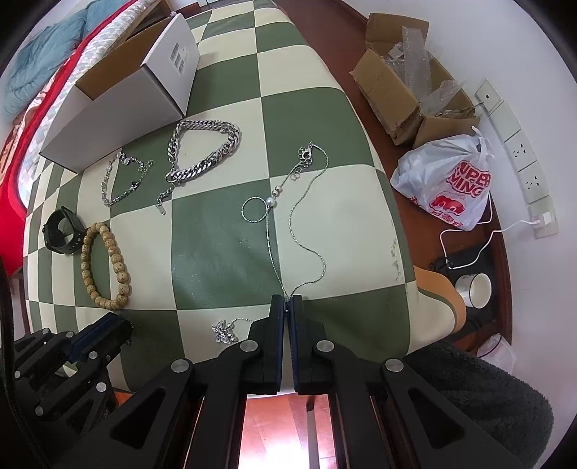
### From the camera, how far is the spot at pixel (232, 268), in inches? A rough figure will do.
It's roughly 5 in from the lens.

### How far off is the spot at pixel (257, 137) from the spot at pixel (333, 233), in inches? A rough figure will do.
They're about 4 in apart.

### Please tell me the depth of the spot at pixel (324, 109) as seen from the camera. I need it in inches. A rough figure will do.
Approximately 6 in.

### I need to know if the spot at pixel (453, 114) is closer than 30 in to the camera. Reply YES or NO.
YES.

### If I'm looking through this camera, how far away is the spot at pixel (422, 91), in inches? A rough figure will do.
Roughly 20 in.

